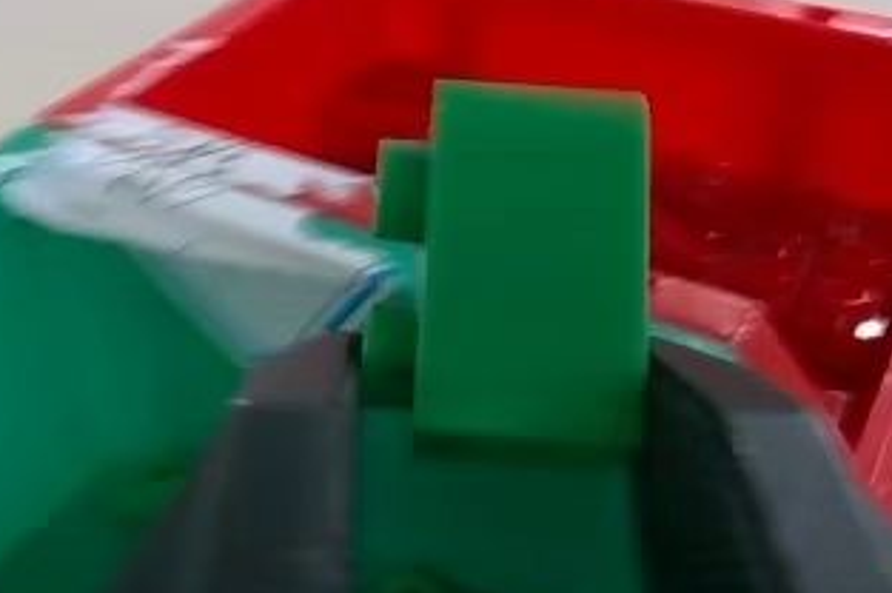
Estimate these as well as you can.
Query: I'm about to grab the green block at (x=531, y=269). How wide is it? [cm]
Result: Something like 1.9 cm.
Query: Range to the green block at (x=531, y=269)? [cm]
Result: Around 9.4 cm.
